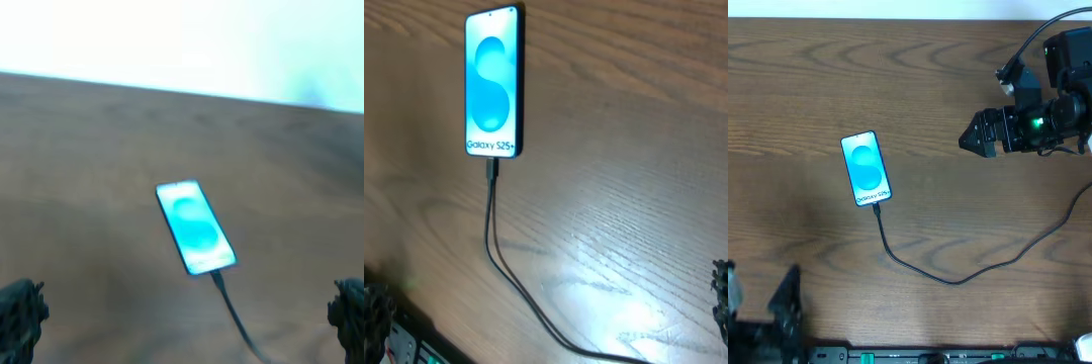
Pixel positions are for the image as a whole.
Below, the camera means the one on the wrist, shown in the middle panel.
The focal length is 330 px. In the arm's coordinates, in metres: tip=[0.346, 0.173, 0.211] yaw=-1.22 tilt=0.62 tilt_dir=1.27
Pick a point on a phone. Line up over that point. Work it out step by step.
Phone: at (492, 85)
Where the gripper would land: (666, 206)
Gap right in the picture: about -0.180 m
Gap up in the picture: about 0.120 m
Picture right, in the arm's axes = (cos(yaw), sin(yaw)) = (cos(-1.22), sin(-1.22)) = (0.344, -0.939)
Picture up, in the arm's axes = (-sin(yaw), cos(yaw)) = (0.939, 0.344)
Move = gap right * picture right + gap up * picture up = -0.180 * (0.344, -0.939) + 0.120 * (0.939, 0.344) = (0.051, 0.210) m
Goal = tip + move = (0.346, 0.173) + (0.051, 0.210) = (0.397, 0.383) m
Distance to move = sqrt(0.051^2 + 0.210^2) = 0.216 m
Lined up before the move (within 0.02 m)? 0.216 >= 0.02, so no
